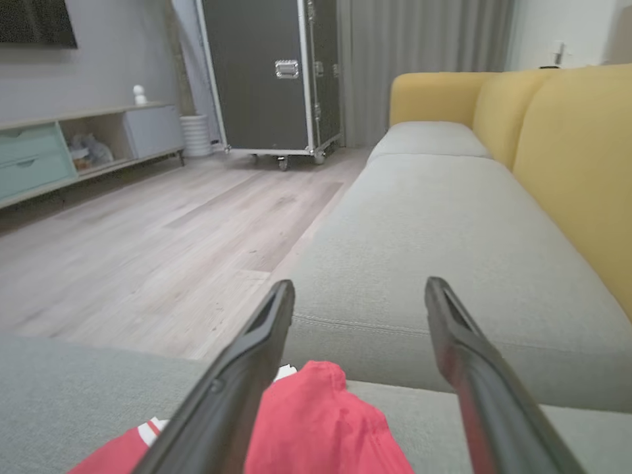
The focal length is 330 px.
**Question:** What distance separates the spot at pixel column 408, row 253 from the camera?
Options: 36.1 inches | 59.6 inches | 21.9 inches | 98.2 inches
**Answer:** 21.9 inches

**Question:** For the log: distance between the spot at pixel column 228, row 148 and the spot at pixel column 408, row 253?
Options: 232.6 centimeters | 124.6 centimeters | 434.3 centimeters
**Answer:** 232.6 centimeters

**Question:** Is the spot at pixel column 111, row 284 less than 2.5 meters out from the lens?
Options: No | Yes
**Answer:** Yes

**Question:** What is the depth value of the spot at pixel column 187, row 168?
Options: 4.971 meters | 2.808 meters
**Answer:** 2.808 meters

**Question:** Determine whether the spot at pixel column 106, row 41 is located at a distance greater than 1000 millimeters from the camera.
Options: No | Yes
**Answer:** Yes

